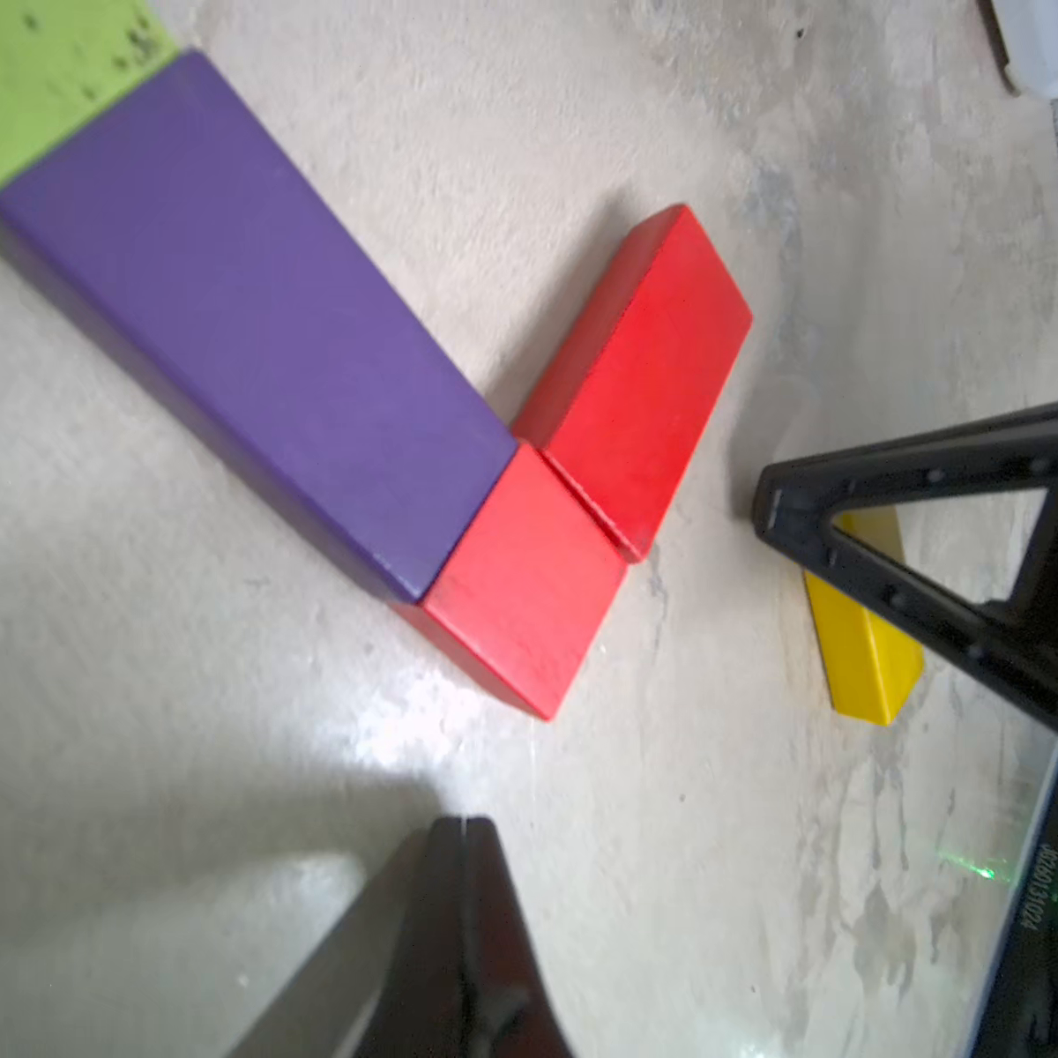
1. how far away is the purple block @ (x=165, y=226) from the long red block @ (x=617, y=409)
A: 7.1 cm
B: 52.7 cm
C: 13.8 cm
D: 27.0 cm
A
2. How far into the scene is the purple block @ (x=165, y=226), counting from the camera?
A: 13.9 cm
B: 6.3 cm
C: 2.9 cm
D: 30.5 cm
B
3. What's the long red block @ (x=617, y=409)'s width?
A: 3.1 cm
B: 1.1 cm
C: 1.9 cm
A
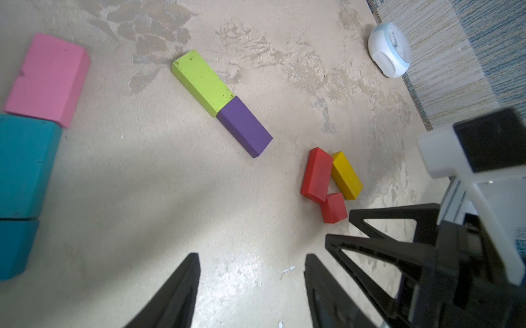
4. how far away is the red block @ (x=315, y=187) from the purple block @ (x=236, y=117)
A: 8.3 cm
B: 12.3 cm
B
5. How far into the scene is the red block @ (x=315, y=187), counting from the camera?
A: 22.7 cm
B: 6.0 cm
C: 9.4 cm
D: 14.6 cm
A
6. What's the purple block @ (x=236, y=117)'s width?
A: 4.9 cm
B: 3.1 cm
B
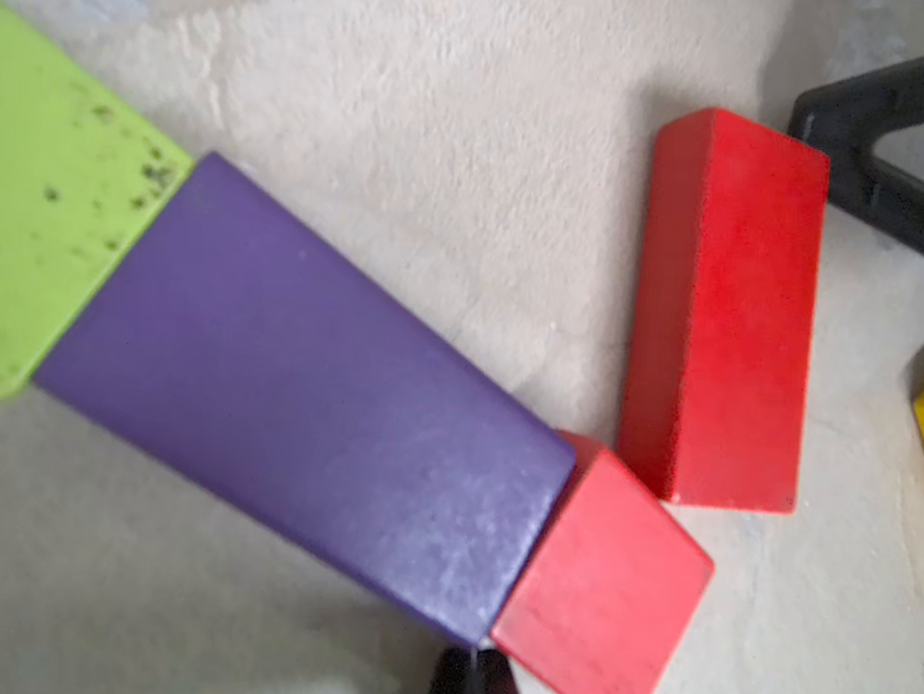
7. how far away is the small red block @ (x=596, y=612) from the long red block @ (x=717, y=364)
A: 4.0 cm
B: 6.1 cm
A
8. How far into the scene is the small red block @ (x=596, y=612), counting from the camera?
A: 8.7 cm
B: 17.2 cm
A
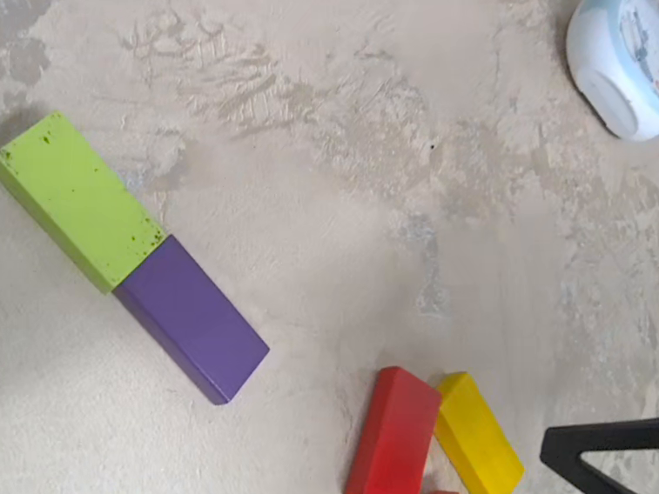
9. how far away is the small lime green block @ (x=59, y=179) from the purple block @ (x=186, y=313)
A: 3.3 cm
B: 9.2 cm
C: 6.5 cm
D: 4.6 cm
C
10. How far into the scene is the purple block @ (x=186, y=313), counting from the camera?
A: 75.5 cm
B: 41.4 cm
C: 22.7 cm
C
